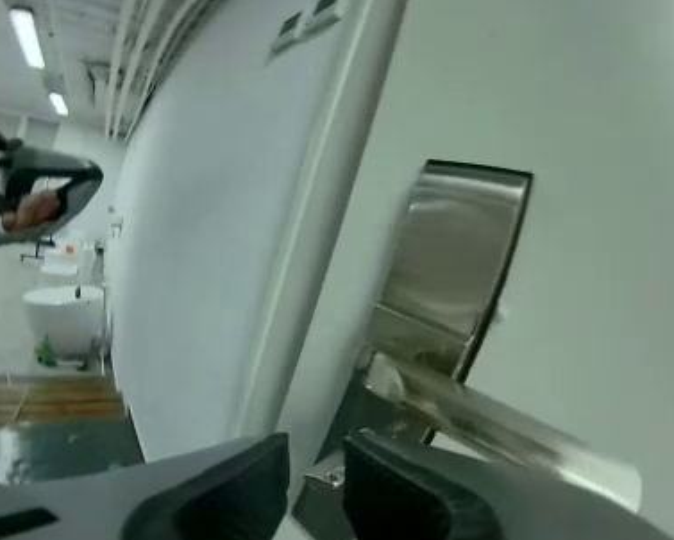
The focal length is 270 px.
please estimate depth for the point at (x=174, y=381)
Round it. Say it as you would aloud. fifty-six centimetres
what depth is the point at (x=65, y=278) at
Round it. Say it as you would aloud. two hundred twenty centimetres
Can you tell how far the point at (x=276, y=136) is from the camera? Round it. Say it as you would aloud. forty-one centimetres
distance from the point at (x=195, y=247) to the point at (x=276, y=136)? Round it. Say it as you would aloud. thirty-two centimetres
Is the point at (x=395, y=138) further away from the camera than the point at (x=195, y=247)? nope
